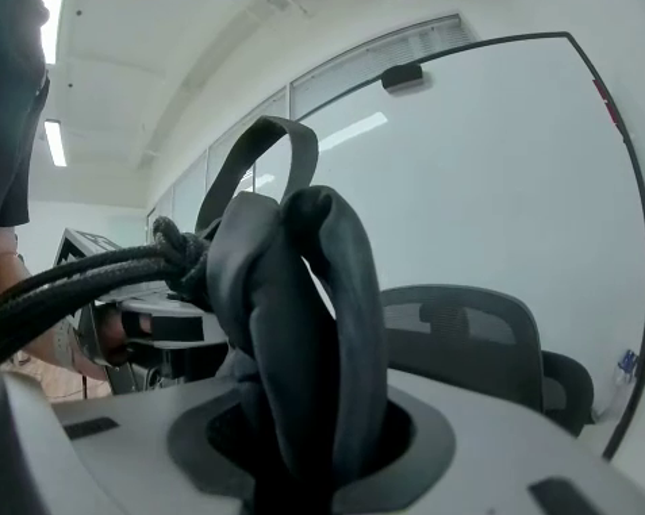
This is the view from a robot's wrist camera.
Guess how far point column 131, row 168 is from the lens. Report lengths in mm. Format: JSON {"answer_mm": 3198}
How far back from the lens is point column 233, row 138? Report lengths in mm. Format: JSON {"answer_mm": 1527}
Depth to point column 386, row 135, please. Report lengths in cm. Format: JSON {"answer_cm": 48.9}
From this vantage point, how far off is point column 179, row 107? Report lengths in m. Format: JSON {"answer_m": 2.190}
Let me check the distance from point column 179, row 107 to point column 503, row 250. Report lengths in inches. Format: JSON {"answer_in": 147.8}
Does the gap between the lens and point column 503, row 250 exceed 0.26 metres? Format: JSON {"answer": true}
